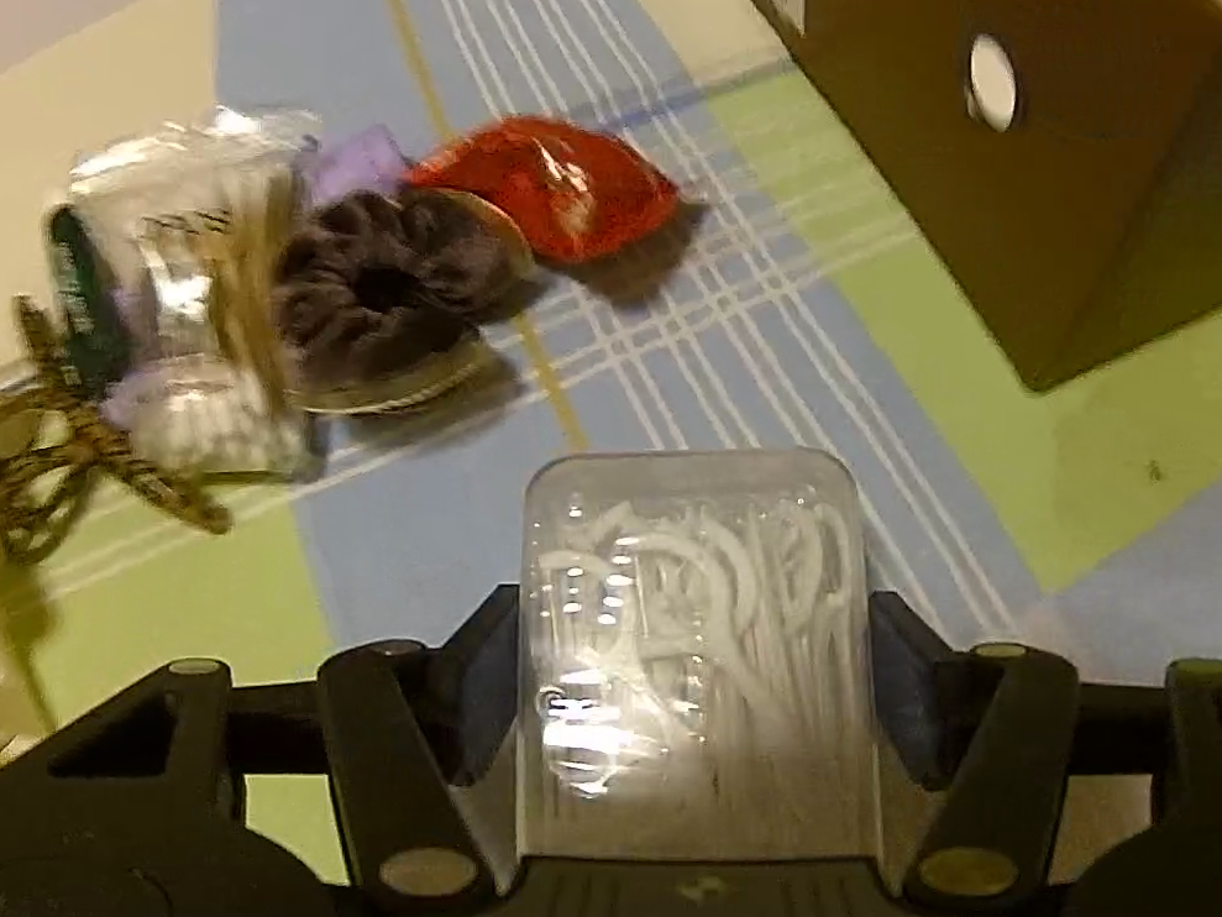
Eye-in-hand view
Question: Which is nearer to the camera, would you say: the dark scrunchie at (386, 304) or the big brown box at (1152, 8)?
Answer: The big brown box.

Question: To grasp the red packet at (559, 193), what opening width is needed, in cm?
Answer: Approximately 3.0 cm.

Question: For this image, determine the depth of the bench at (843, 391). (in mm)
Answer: Approximately 209 mm.

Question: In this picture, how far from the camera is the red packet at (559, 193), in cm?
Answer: Approximately 20.6 cm.

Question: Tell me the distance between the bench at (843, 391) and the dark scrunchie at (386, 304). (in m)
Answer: Approximately 0.104 m.

